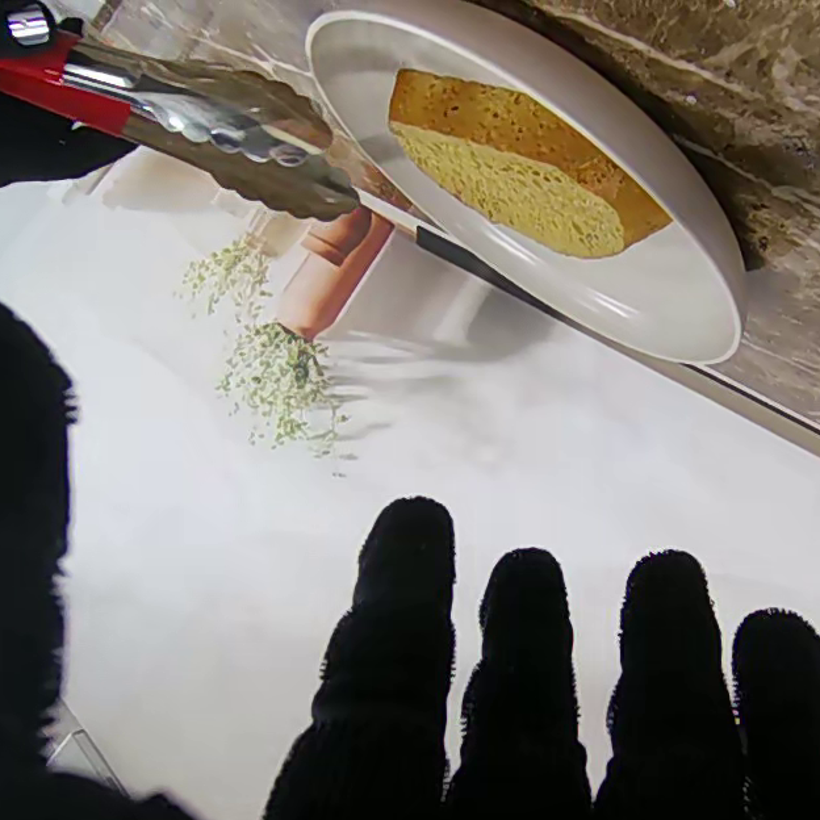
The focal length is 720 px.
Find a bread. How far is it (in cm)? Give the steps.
Pixel: (492, 145)
Opposite edges: (396, 77), (629, 245)
Apparent size = sqrt((629 - 396)**2 + (245 - 77)**2) = 287 px
Actual size ~ 13.4 cm
Distance from the camera = focal length * actual size / apparent size = 720 * 13.4 / 287 = 33.6 cm
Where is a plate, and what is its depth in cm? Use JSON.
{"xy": [655, 296], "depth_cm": 38.4}
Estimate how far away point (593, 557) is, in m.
0.640
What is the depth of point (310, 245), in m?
0.814
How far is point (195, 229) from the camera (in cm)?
87.5
